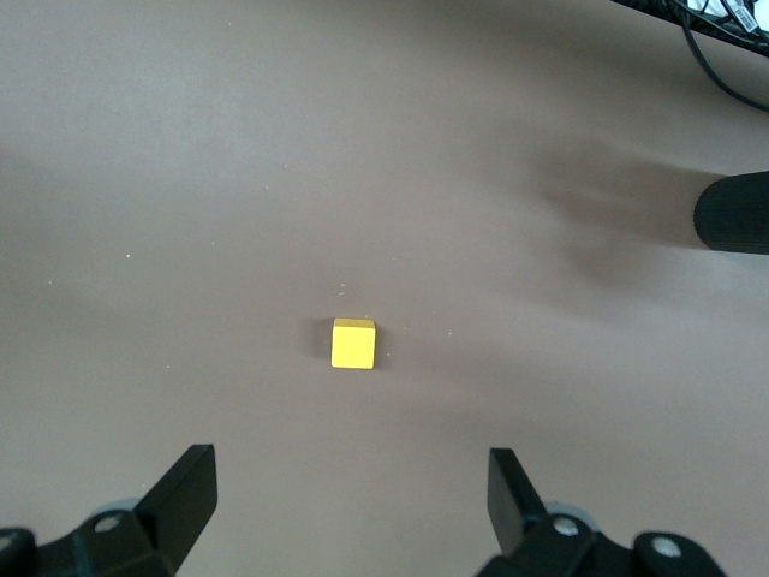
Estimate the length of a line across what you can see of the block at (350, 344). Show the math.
True span ≈ 5.1 cm
Opposite edges: (332, 344), (375, 344)
Span in pixels = 375 - 332 = 43 px
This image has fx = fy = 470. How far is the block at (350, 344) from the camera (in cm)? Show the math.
Depth = focal length × true span / span in pixels = 470 × 5.1 / 43 = 55.7 cm
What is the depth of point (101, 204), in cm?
55.7
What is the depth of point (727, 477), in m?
0.652
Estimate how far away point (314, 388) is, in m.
0.605
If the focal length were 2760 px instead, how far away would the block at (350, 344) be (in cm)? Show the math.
Depth = focal length × true span / span in pixels = 2760 × 5.1 / 43 = 327.3 cm
